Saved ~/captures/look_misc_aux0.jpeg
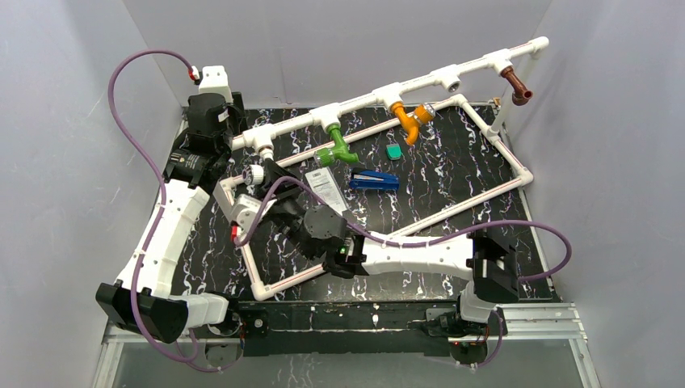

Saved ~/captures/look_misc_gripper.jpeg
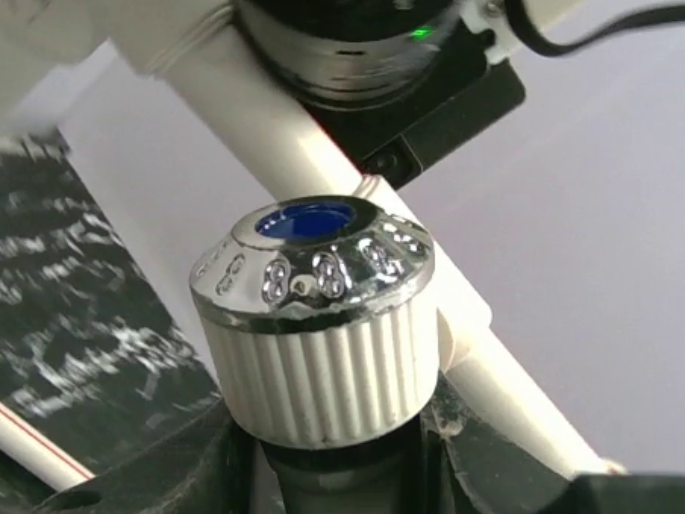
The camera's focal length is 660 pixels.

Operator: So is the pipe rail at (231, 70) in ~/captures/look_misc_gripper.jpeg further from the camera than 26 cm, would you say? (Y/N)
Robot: N
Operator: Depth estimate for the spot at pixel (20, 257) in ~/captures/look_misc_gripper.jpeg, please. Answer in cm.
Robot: 64.0 cm
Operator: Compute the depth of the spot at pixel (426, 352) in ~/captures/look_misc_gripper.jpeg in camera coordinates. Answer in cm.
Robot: 9.8 cm
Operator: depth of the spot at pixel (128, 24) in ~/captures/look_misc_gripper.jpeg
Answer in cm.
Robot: 17.7 cm
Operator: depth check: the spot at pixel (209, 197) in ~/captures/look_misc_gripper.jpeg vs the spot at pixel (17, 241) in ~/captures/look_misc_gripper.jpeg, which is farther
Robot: the spot at pixel (209, 197) in ~/captures/look_misc_gripper.jpeg
